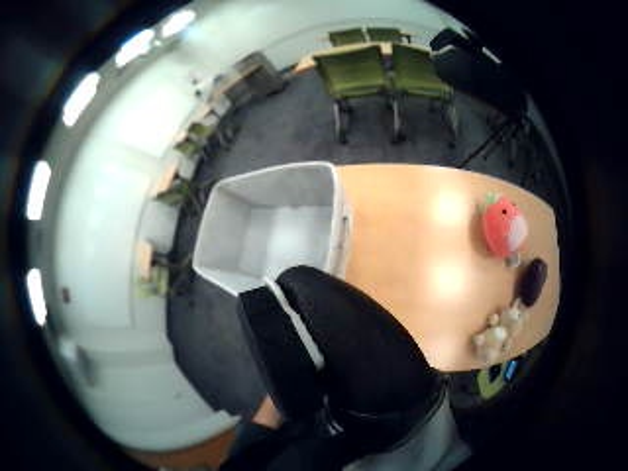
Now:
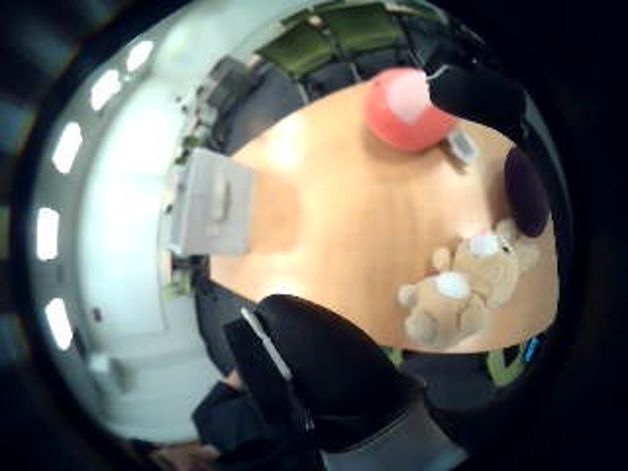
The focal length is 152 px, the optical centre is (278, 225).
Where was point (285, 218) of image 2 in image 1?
[387, 276]
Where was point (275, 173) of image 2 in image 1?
[379, 227]
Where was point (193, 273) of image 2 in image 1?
[169, 273]
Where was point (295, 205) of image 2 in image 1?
[399, 266]
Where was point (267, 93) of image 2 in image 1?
[291, 102]
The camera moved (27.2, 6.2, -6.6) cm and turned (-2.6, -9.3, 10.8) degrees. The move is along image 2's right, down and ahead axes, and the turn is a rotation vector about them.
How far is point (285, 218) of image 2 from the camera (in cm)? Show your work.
In image 1: (387, 276)
Lens distortion: too large to triangulate
Estimated depth ≈ 29.6 cm
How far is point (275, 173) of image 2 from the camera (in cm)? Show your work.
In image 1: (379, 227)
Lens distortion: too large to triangulate
Estimated depth ≈ 32.7 cm
